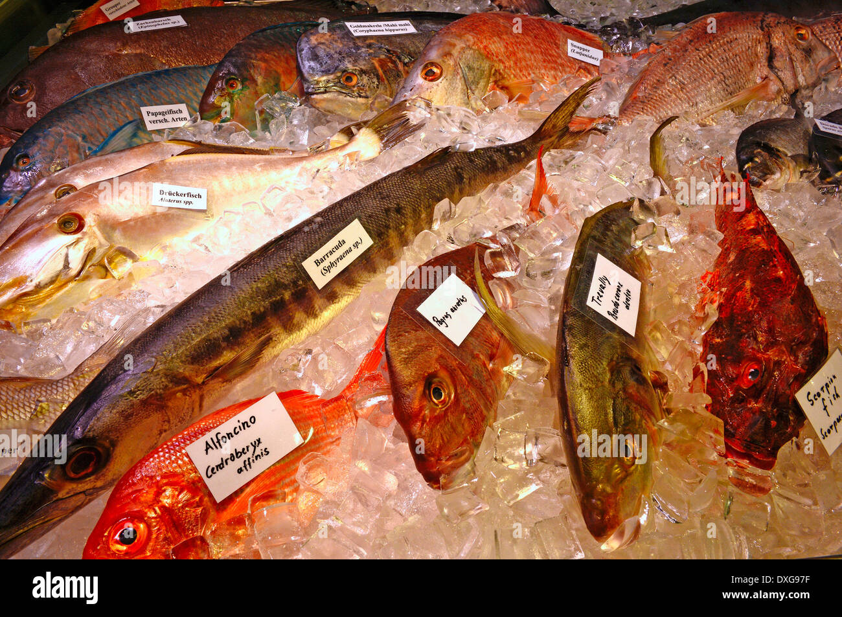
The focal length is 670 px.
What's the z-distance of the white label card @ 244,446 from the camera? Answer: approximately 50.3 centimetres
